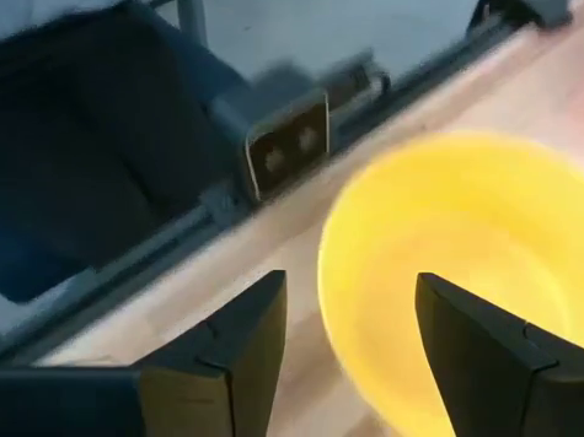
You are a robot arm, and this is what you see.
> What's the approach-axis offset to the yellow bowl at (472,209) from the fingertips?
3.1 in from the fingertips.
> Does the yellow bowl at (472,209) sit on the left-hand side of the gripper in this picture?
no
